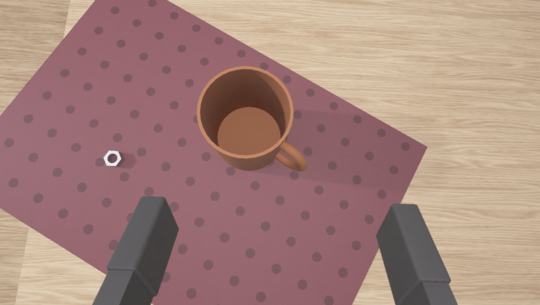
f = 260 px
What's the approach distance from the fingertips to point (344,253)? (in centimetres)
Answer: I'd say 10.3 cm.
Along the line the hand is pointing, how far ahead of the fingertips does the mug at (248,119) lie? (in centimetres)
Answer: That'd be 23.3 cm.
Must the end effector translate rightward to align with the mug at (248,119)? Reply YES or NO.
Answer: NO
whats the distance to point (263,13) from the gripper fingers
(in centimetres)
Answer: Looks like 37.0 cm.
